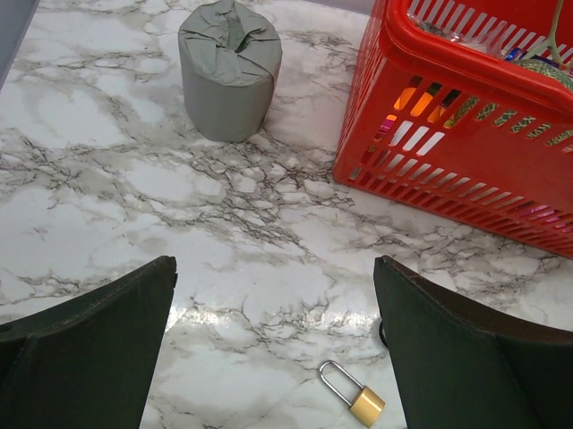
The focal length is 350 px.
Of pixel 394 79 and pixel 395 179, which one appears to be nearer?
pixel 394 79

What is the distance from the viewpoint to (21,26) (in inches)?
17.31

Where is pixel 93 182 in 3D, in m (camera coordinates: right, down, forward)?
(-0.216, -0.040, 0.385)

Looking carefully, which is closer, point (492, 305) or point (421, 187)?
point (421, 187)

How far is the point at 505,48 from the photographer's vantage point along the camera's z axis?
0.49 metres

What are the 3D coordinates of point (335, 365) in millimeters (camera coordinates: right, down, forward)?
(48, 153, 365)

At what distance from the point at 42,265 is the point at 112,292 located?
0.31 meters

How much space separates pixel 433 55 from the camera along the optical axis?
8.76 inches

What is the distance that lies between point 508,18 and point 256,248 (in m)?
0.45

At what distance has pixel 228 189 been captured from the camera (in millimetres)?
416

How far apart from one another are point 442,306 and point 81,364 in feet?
0.29

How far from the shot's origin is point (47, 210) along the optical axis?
365mm

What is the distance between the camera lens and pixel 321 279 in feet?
1.31

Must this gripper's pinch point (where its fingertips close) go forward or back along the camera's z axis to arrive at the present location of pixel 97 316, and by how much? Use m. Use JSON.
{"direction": "back", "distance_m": 0.060}

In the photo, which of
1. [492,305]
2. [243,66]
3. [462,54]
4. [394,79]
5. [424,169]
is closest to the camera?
[462,54]

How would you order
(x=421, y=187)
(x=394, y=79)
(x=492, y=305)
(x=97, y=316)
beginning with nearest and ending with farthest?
(x=97, y=316) < (x=394, y=79) < (x=421, y=187) < (x=492, y=305)

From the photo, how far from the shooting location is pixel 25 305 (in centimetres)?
32.9

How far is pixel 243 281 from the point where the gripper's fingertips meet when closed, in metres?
0.24

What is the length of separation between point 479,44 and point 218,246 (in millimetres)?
443

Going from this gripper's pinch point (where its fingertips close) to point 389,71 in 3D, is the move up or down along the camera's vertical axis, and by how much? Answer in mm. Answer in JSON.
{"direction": "up", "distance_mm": 128}

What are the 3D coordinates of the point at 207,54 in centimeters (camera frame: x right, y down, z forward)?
(-7.9, -15.8, 33.6)

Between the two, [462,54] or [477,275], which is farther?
[477,275]

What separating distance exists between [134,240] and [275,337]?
0.18 metres

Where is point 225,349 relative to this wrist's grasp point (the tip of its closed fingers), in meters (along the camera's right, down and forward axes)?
(-0.058, 0.113, 0.201)

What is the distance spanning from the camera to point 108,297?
0.10 m

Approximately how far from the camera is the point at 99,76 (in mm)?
436

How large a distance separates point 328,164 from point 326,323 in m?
0.20
